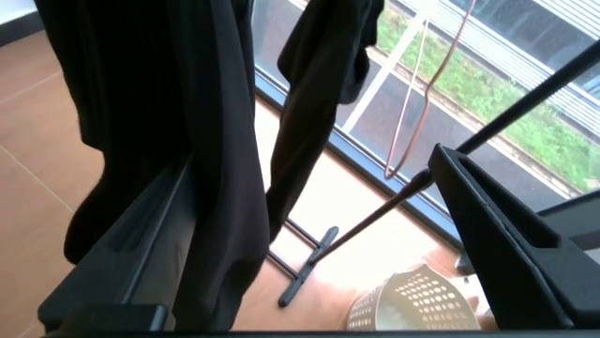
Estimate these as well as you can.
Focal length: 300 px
How far from the camera would you say the spot at pixel [29, 138] is?
Options: 59 centimeters | 30 centimeters | 236 centimeters | 118 centimeters

118 centimeters

the depth at the spot at pixel [427, 68]?
Options: 162 centimeters | 109 centimeters | 240 centimeters

109 centimeters

Give me the range from the camera to the spot at pixel [549, 31].
Options: 42 centimeters | 84 centimeters

84 centimeters

Depth comparison between the spot at pixel [268, 81] and the spot at pixel [41, 238]: which is farther?
Options: the spot at pixel [268, 81] | the spot at pixel [41, 238]

the spot at pixel [268, 81]

How much distance separates the camera from the spot at pixel [273, 101]?
Options: 107 centimeters | 234 centimeters | 158 centimeters

158 centimeters

220 centimeters: is the spot at pixel [322, 305] farther than that from the camera?
Options: Yes | No

No

